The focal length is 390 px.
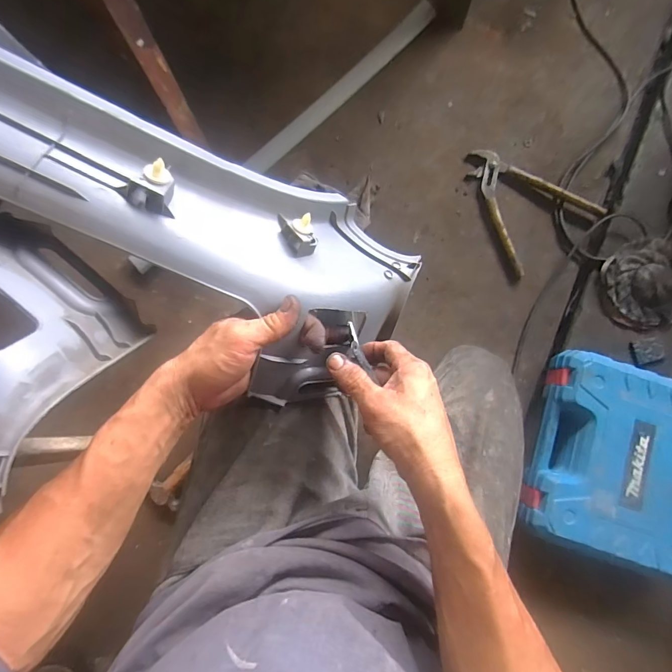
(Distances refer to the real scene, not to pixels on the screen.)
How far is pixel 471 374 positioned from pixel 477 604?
31.0cm

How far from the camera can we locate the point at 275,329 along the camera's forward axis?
0.311 metres

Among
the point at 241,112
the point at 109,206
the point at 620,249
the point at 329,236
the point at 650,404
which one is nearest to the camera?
the point at 109,206

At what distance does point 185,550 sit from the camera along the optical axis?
357 mm

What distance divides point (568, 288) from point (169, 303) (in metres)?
0.696

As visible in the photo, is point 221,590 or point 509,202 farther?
point 509,202

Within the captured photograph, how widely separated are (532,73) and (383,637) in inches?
36.06

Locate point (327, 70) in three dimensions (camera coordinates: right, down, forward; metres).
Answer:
(-0.017, -0.525, 0.777)

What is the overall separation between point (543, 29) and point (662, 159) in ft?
1.098

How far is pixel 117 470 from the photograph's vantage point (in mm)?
285

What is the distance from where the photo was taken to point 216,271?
30.9cm

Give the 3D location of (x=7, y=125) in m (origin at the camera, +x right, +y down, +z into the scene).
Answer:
(-0.228, -0.146, 0.273)

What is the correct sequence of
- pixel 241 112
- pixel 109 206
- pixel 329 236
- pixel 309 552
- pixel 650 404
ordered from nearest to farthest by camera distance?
pixel 109 206 → pixel 309 552 → pixel 329 236 → pixel 650 404 → pixel 241 112

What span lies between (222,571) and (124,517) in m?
0.087

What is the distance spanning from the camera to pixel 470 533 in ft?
0.900

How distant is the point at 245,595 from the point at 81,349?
22.9 cm

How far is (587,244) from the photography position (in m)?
0.689

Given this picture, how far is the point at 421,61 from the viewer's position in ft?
2.426

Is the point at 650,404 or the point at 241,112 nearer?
the point at 650,404

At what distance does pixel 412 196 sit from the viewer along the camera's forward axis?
707 mm

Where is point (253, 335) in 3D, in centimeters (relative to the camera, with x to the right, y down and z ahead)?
(-6.3, 0.0, 30.4)

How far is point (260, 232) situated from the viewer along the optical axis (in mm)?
341

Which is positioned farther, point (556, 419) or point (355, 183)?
point (355, 183)
